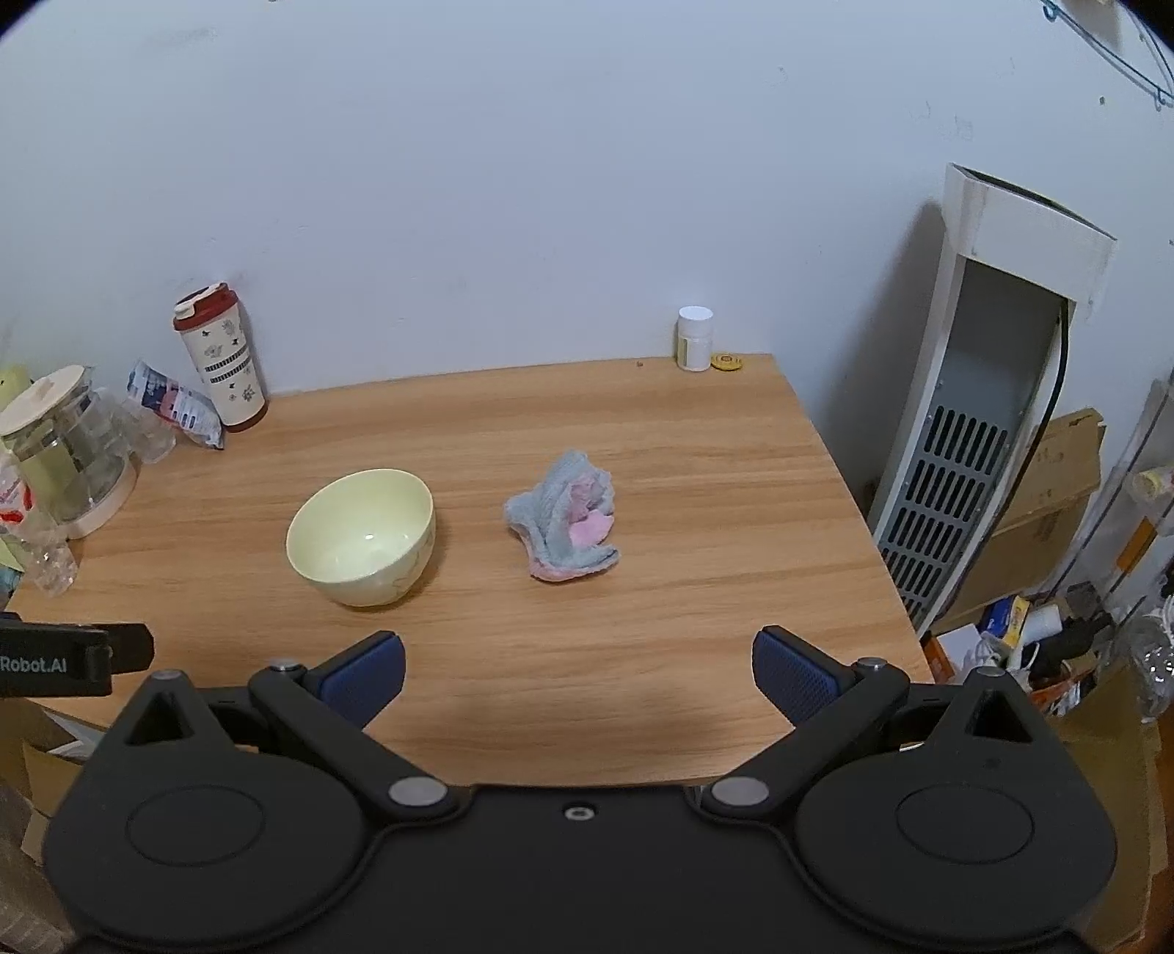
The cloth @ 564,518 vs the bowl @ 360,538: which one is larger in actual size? the bowl
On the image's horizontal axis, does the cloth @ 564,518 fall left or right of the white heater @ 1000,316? left
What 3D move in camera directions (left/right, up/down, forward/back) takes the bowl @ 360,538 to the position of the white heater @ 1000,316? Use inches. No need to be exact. 22 in right, 8 in up and 3 in back
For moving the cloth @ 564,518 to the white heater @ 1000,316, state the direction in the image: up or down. up
